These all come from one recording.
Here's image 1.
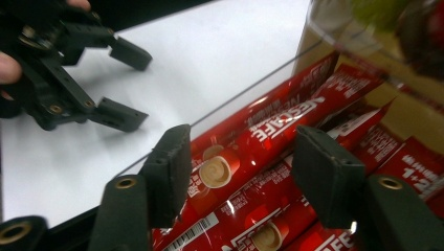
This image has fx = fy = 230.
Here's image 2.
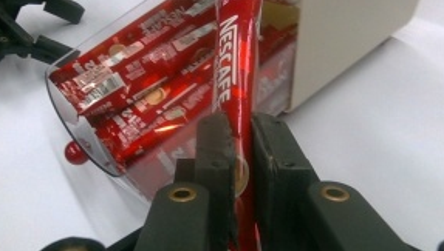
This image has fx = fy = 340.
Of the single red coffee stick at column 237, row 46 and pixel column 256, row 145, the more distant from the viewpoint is the single red coffee stick at column 237, row 46.
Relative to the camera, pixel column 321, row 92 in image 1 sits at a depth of 122 mm.
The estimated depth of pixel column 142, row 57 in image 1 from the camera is 248 mm.
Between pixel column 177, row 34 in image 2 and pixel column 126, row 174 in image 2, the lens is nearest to pixel column 126, row 174 in image 2.
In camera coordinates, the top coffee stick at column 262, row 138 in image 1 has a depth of 107 mm.
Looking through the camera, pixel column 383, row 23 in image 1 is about 86 mm away.
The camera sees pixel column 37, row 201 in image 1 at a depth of 170 mm.
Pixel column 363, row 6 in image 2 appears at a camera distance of 226 mm.
